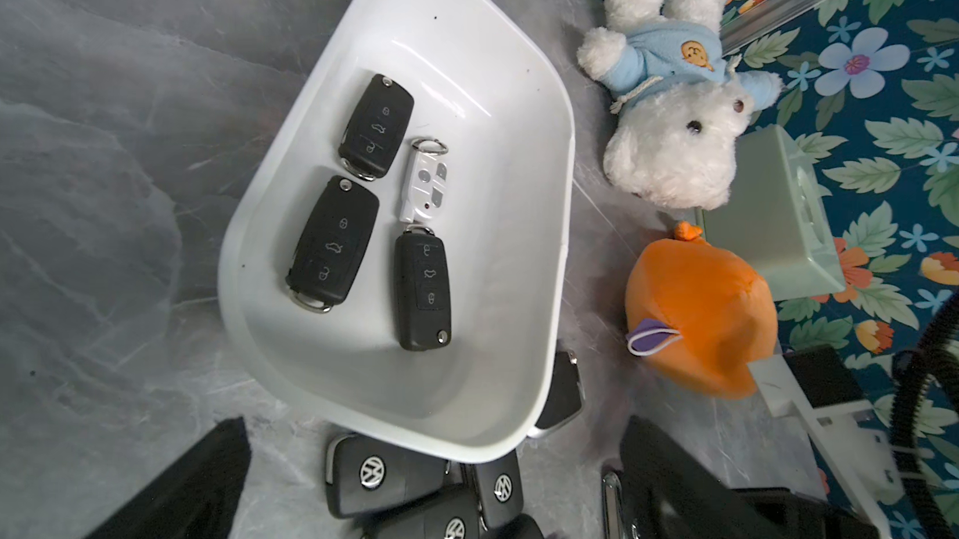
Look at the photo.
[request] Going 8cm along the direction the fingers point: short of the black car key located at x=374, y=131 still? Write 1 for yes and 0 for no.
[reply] 1
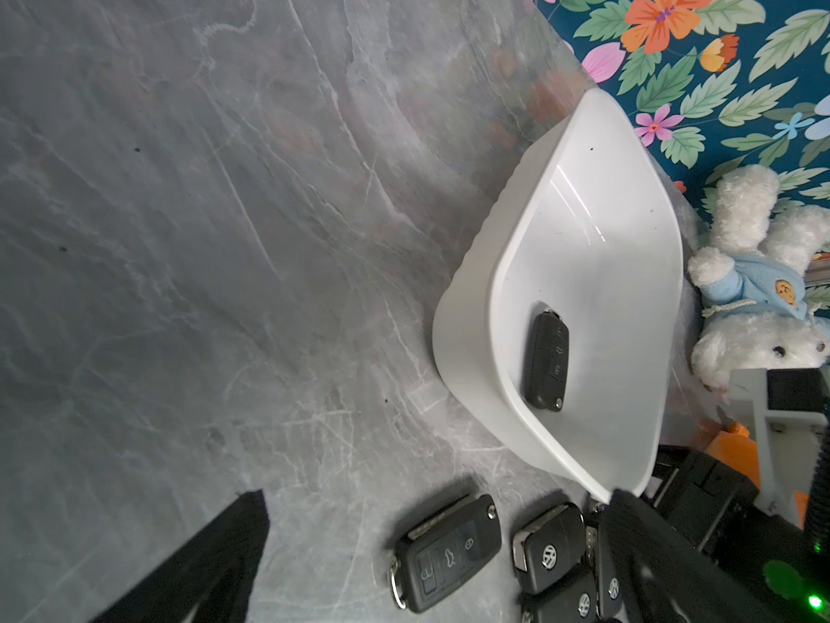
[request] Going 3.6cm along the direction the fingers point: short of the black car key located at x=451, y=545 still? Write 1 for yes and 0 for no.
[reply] 1
